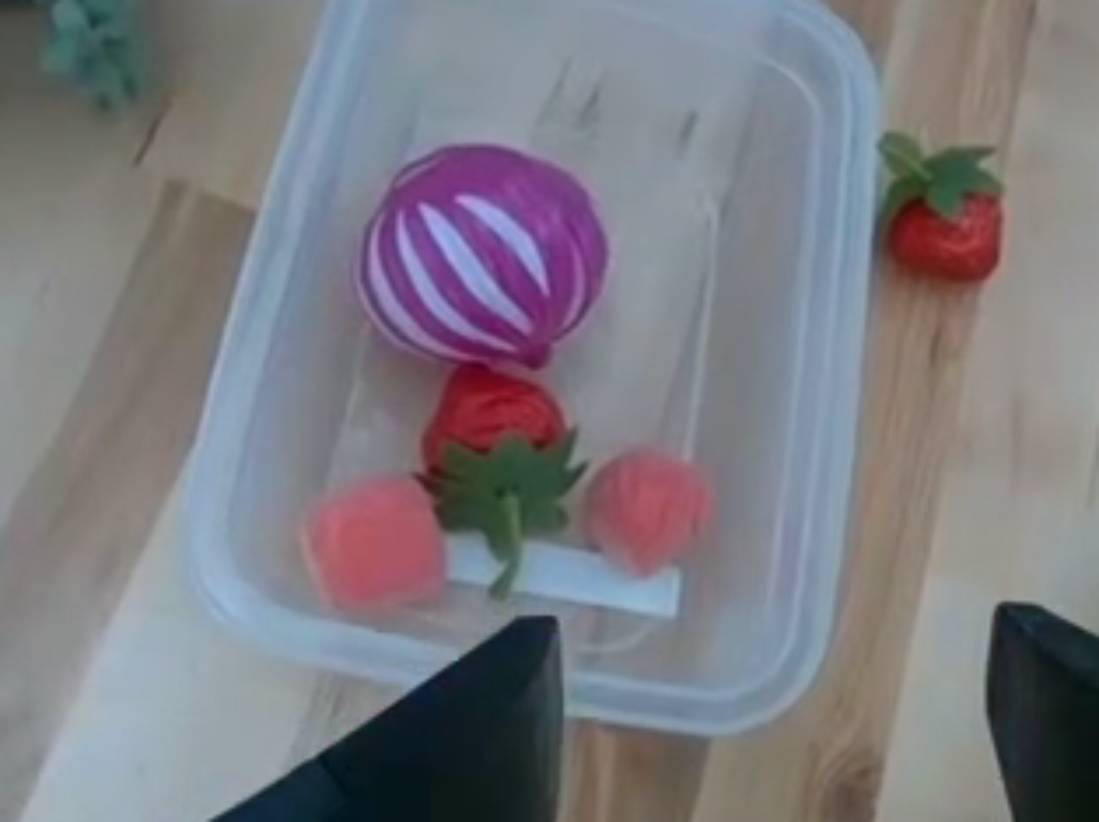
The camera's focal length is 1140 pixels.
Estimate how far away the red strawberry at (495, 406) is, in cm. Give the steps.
True size ~ 2.6 cm
Endpoints: (433, 419), (553, 395)
Apparent size = sqrt((553 - 433)**2 + (419 - 395)**2) = 122 px
Distance = focal length * true size / apparent size = 1140 * 2.6 / 122 = 24.3 cm
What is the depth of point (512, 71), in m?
0.300
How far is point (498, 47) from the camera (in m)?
0.301
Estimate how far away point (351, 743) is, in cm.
7.7
